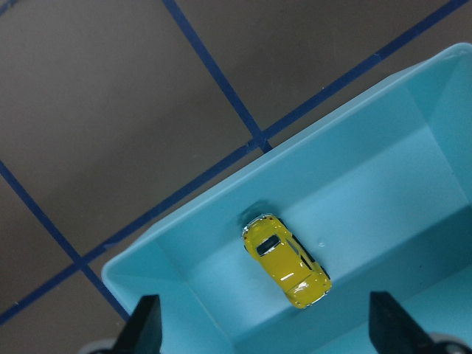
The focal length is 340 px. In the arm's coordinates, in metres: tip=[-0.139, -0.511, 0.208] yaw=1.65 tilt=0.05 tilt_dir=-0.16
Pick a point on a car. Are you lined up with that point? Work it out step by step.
Car: pixel (304, 280)
Going straight down, the gripper lands at: (252, 205)
Gap right in the image ≈ 0.050 m
Gap up in the image ≈ -0.071 m
Image right, in the arm's axes = (cos(yaw), sin(yaw)) = (cos(1.65), sin(1.65)) = (-0.079, 0.997)
Image up, in the arm's axes = (-sin(yaw), cos(yaw)) = (-0.997, -0.079)
Move = gap right * image right + gap up * image up = 0.050 * (-0.079, 0.997) + (-0.071) * (-0.997, -0.079) = (0.067, 0.055) m
Target = tip + move = (-0.139, -0.511) + (0.067, 0.055) = (-0.072, -0.456) m
Length of the move = sqrt(0.067^2 + 0.055^2) = 0.087 m
Lined up (within 0.02 m)? 0.087 >= 0.02, so no
